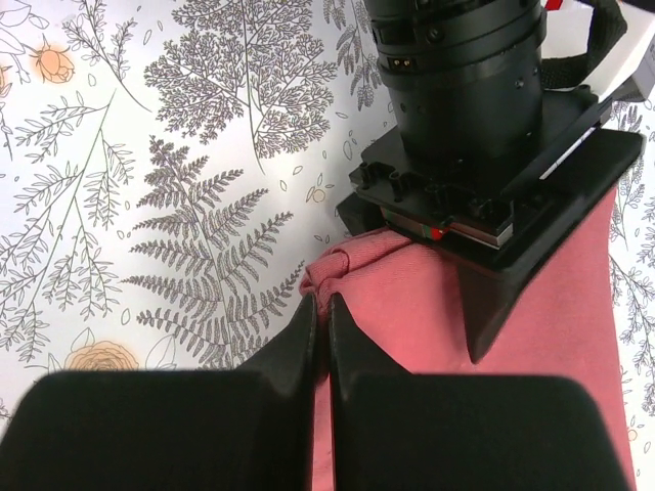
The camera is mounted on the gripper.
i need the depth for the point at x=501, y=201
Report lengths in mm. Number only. 132
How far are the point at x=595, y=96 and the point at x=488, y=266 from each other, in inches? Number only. 3.3
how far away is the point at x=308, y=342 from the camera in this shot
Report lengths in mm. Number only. 97
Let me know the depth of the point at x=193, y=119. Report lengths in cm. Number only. 22.7
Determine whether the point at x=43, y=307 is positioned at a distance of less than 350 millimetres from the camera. yes
